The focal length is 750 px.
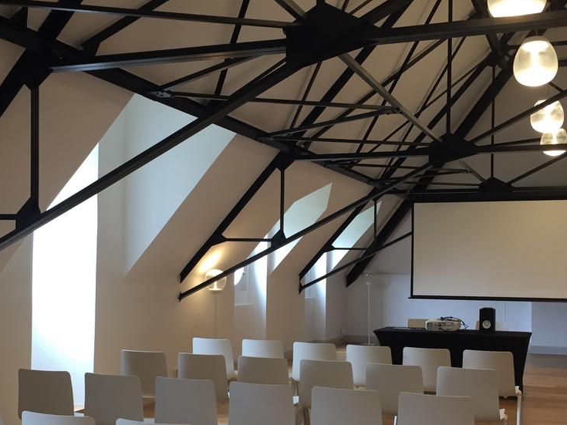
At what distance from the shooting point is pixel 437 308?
1561cm

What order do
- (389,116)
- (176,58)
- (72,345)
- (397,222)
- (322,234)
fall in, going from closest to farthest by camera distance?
(176,58) < (72,345) < (389,116) < (322,234) < (397,222)

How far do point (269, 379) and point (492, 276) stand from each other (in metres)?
7.18

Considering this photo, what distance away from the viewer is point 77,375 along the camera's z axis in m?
8.13

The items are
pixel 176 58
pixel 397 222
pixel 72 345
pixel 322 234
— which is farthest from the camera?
pixel 397 222

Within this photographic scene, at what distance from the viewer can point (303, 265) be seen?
13.8 meters

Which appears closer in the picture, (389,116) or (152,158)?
(152,158)

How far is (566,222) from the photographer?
39.6 feet

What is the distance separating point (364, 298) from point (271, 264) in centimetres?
446

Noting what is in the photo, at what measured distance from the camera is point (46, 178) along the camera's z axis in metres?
6.21

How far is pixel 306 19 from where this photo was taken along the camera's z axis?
4696mm

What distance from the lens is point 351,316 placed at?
16599 millimetres

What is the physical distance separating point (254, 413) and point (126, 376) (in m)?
1.04

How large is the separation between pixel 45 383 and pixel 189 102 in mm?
2711

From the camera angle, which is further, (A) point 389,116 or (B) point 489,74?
(B) point 489,74

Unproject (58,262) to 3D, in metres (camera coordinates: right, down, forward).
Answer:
(-2.50, 0.56, 8.29)

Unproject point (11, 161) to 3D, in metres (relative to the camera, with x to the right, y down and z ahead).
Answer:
(-2.04, -0.38, 5.66)

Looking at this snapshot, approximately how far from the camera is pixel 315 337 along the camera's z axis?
15410 mm

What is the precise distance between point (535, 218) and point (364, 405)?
28.2 feet

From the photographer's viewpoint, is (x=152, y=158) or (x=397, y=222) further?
(x=397, y=222)

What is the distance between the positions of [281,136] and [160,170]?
148 centimetres

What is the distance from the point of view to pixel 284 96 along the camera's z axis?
785 centimetres

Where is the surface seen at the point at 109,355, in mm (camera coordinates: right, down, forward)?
(-1954, 1610, 8303)
